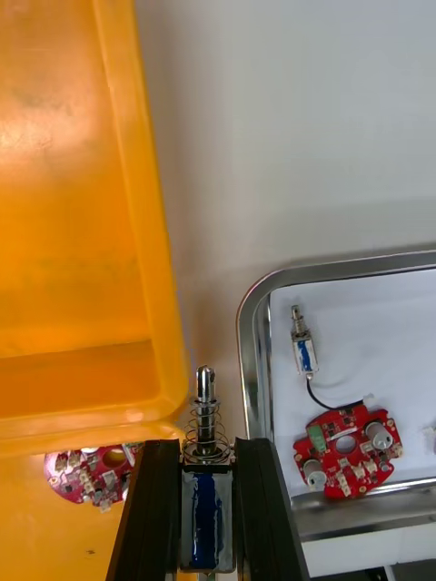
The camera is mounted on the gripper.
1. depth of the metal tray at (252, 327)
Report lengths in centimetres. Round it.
About 24 centimetres
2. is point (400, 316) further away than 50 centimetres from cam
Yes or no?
No
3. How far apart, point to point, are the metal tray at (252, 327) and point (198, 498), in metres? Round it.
About 0.15 metres
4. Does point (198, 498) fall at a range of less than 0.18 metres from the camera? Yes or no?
Yes
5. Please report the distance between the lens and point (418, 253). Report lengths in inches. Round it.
About 9 inches
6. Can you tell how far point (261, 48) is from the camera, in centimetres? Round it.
About 21 centimetres
